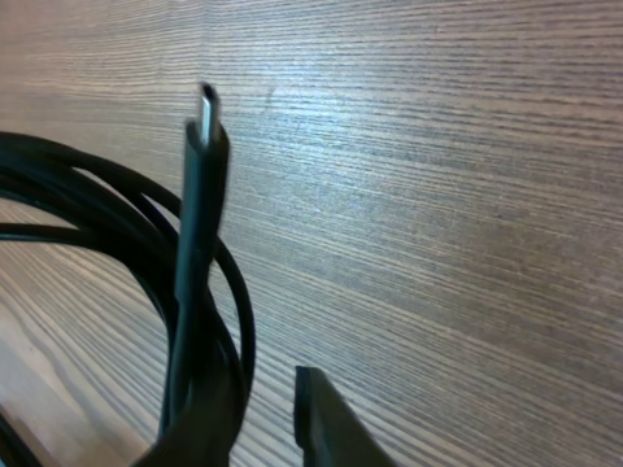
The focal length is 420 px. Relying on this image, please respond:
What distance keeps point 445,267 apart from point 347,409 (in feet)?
0.398

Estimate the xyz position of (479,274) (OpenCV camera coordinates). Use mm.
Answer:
(67, 16, 176)

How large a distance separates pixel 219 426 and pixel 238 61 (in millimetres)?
222

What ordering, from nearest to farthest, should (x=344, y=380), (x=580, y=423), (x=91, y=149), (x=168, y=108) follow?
(x=580, y=423)
(x=344, y=380)
(x=168, y=108)
(x=91, y=149)

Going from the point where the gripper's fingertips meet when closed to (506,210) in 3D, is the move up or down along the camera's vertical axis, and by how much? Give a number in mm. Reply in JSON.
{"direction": "up", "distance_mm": 43}

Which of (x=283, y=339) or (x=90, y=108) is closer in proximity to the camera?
(x=283, y=339)

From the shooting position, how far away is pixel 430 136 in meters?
0.187

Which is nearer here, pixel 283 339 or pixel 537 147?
pixel 537 147

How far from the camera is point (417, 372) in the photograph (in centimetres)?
18.9

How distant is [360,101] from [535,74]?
7.2 cm

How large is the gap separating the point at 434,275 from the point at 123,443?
0.886 feet

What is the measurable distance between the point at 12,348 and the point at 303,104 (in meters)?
0.416

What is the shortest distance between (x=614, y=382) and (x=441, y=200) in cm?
8.6

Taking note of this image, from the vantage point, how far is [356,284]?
0.671ft

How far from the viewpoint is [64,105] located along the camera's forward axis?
1.171 ft

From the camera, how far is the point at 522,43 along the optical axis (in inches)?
6.62

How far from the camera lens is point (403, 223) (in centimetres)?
19.3

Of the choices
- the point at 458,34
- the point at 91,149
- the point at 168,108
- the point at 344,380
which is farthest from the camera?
the point at 91,149

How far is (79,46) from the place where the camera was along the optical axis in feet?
1.128

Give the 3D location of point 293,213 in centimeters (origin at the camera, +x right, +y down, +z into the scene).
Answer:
(-1.0, -1.1, 22.4)

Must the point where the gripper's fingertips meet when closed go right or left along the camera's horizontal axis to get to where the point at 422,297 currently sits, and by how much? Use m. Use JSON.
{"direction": "right", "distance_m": 0.057}

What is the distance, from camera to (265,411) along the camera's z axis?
23.4cm

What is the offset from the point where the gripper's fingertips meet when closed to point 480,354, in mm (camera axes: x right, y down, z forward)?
(77, 14, 81)

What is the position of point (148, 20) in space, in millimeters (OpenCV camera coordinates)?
(-117, -154, 291)

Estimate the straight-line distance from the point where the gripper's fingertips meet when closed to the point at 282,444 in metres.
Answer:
0.156

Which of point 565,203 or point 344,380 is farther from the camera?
point 344,380

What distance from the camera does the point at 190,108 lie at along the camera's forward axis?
10.51 inches
